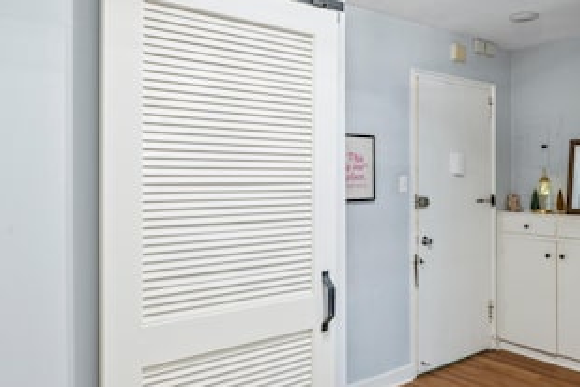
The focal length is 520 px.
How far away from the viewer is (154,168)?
158 cm

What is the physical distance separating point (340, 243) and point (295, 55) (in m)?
0.71

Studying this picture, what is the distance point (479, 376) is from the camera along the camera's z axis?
3.57 meters

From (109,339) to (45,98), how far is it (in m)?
0.67

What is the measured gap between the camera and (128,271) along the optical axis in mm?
1520

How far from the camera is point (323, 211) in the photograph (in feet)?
6.27

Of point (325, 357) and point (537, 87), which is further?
point (537, 87)

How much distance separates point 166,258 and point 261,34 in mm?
794

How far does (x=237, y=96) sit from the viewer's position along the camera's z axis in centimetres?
173

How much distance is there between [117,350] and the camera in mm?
1493

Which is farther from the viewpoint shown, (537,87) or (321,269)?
(537,87)

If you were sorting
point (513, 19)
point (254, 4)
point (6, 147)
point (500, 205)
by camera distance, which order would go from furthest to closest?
point (500, 205)
point (513, 19)
point (254, 4)
point (6, 147)

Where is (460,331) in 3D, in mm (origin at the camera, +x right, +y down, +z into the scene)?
(1361, 1094, 3890)

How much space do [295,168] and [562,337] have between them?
2949mm

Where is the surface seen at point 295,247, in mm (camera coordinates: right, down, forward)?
(31, 195, 1855)

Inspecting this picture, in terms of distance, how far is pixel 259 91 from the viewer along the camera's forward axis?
69.8 inches

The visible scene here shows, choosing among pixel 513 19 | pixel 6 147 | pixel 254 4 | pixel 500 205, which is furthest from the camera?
pixel 500 205

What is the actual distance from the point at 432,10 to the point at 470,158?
3.99 ft

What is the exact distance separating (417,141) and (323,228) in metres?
1.99

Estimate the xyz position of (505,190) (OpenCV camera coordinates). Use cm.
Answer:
(189, -2, 429)

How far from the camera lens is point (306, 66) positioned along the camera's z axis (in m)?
1.87

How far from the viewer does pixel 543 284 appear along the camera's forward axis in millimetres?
3767

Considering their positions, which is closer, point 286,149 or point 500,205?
point 286,149
